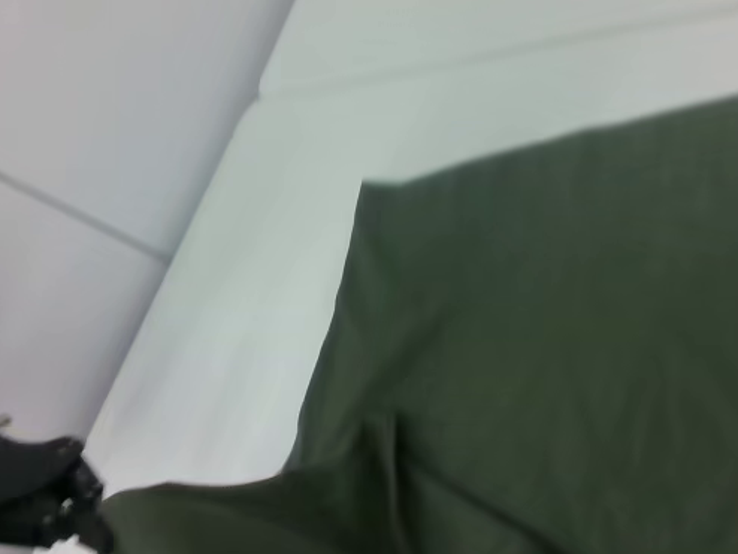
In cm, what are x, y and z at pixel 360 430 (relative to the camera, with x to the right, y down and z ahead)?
(-0.5, 9.8, 57.7)

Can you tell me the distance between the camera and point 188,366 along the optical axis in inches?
32.71

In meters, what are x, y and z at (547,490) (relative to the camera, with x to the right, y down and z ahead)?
(0.089, 0.107, 0.458)

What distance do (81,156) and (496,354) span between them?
0.562 metres

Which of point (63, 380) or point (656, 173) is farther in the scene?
point (63, 380)

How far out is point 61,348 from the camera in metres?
0.927

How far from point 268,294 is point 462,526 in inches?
13.42

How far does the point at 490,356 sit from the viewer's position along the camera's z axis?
0.528 metres

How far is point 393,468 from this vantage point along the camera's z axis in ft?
1.764

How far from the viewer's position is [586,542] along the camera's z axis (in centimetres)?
42.9

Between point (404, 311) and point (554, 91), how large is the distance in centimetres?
17.3

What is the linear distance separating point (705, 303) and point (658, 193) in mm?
76

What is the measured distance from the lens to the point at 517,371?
1.663ft

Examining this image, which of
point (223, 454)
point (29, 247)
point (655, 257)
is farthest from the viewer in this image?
point (29, 247)

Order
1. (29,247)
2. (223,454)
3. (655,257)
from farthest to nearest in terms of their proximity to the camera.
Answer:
(29,247)
(223,454)
(655,257)

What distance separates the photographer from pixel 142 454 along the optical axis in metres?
0.825

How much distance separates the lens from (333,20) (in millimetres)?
907

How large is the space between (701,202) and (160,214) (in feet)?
2.111

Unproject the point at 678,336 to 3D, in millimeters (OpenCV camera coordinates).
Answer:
(148, 29, 437)

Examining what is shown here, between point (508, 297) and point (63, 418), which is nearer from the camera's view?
point (508, 297)

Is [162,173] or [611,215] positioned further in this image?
[162,173]

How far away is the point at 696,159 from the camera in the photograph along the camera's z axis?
474 millimetres

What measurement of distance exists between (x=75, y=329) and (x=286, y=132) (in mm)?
299
